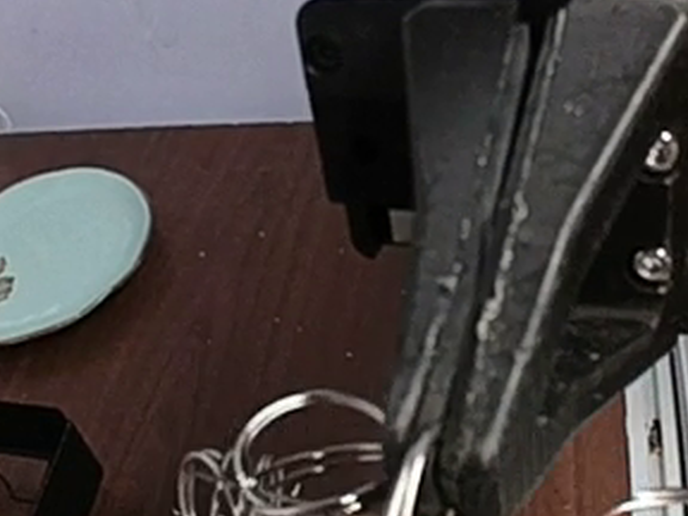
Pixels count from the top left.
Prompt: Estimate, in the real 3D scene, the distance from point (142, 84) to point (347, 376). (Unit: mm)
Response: The distance is about 446 mm.

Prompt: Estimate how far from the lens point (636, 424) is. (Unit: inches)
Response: The camera is 16.9 in from point (636, 424).

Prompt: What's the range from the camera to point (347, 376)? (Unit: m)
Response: Roughly 0.492 m.

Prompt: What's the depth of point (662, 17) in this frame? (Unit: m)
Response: About 0.108 m.

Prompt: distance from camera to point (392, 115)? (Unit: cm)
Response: The camera is 14.9 cm from point (392, 115).

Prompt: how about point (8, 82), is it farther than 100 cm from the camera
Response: no

